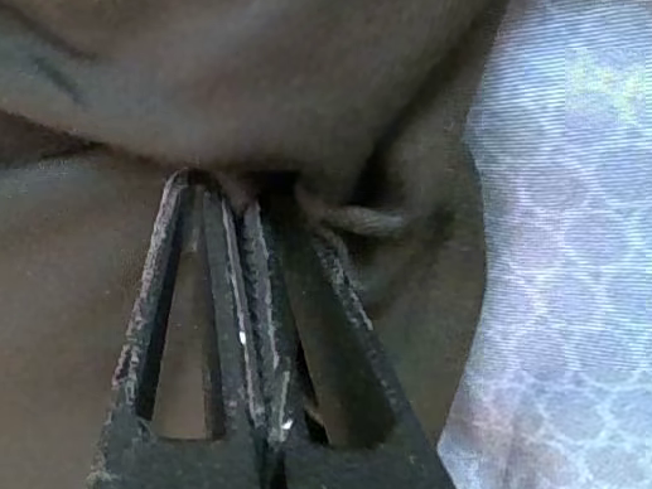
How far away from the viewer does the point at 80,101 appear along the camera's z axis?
126 millimetres

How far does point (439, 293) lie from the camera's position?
12.7cm

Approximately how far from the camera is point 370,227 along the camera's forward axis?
0.406ft

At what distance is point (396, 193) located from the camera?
0.407ft

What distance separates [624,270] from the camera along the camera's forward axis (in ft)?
0.37

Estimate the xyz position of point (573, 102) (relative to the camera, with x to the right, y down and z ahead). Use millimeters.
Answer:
(31, -19, 113)

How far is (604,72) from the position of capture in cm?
11.1

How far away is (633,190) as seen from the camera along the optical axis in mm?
111

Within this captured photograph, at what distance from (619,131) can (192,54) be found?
0.190ft

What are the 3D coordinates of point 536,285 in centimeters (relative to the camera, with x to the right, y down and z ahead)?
(2.8, 0.5, 12.2)

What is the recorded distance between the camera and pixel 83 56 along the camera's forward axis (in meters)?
0.13

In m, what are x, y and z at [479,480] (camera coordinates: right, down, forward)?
(0.022, 0.035, 0.132)

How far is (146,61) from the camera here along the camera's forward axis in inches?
4.84
